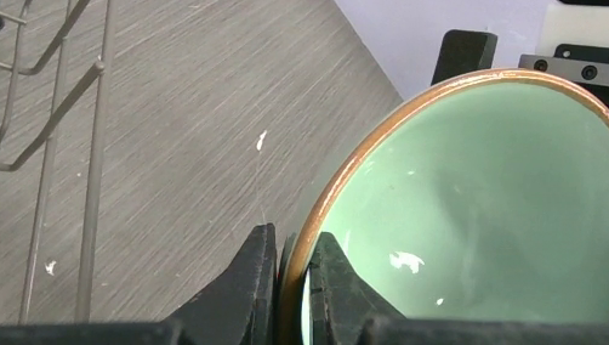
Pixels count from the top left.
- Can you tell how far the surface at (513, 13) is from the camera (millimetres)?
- About 651 millimetres.
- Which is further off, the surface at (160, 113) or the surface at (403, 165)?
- The surface at (160, 113).
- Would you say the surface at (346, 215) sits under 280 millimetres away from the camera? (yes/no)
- Yes.
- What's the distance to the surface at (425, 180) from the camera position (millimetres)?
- About 162 millimetres.
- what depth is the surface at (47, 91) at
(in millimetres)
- About 374 millimetres.
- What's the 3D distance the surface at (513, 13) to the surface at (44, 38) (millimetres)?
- About 534 millimetres.
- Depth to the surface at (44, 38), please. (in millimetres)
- About 387 millimetres.
